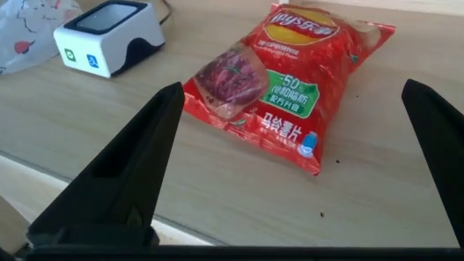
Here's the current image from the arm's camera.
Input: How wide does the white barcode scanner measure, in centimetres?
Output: 14.7 cm
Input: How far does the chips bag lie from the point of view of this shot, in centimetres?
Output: 27.2 cm
